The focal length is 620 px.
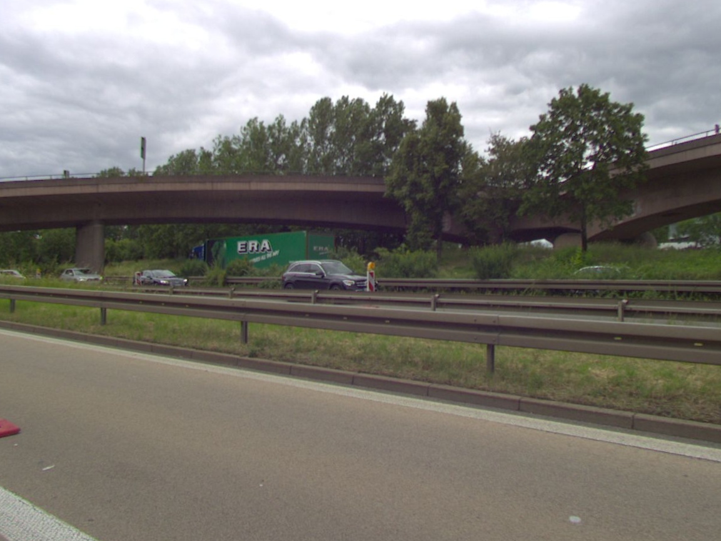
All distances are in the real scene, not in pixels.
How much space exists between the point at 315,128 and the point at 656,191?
140 feet

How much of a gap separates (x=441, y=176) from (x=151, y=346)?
1587 inches

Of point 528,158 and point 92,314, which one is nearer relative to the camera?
point 92,314

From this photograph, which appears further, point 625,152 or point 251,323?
point 625,152

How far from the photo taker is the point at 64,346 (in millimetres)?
10689

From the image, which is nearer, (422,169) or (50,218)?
(422,169)

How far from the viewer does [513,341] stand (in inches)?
255

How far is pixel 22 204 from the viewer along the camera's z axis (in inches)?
2003

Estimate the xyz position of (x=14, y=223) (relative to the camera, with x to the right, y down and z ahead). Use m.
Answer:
(-30.21, -3.98, 53.18)

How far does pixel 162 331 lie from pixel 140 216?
149ft

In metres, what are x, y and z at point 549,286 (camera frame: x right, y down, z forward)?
(6.38, 0.52, 21.46)

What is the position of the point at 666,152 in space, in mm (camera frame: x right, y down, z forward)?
(20119, -7554, 41584)

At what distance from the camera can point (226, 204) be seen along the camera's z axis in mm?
54137

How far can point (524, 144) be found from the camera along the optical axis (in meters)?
40.4

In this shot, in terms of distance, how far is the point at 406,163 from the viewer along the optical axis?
5017cm

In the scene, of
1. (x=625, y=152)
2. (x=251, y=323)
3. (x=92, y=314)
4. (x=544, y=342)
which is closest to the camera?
(x=544, y=342)

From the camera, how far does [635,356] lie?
577 cm

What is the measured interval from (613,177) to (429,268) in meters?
19.6

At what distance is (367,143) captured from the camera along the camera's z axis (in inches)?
2802

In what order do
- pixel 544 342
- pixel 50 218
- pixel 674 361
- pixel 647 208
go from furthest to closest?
pixel 50 218 > pixel 647 208 > pixel 544 342 > pixel 674 361

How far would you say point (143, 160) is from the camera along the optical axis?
162 feet

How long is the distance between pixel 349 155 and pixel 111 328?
62.7m

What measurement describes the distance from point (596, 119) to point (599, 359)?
38944 mm
